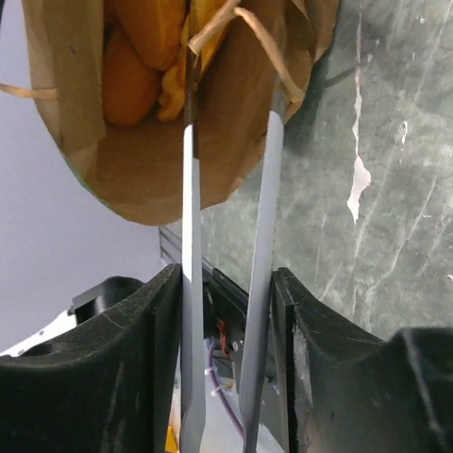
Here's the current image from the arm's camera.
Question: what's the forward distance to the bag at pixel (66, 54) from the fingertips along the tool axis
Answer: It's 15.6 cm.

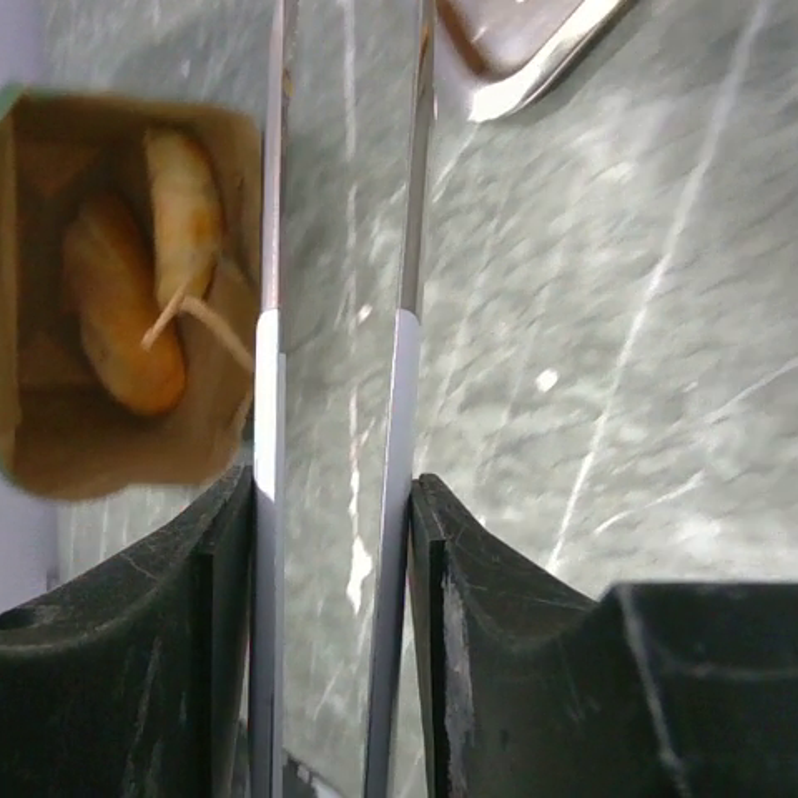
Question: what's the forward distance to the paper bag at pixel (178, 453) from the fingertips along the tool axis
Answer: It's 19.4 cm.

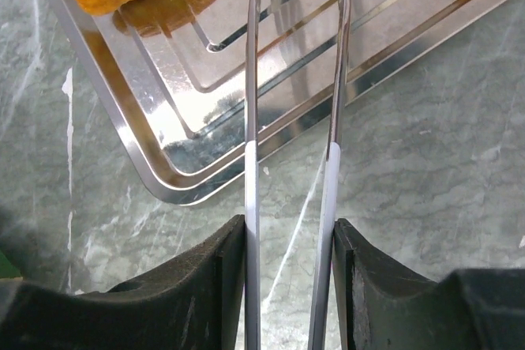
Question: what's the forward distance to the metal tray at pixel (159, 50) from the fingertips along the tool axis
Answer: It's 15.2 cm.

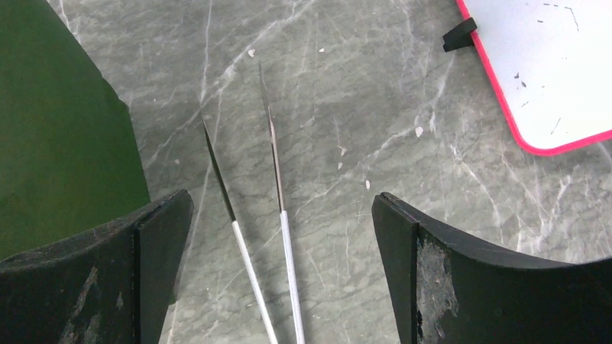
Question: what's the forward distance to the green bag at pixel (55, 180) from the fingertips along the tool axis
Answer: It's 2.2 cm.

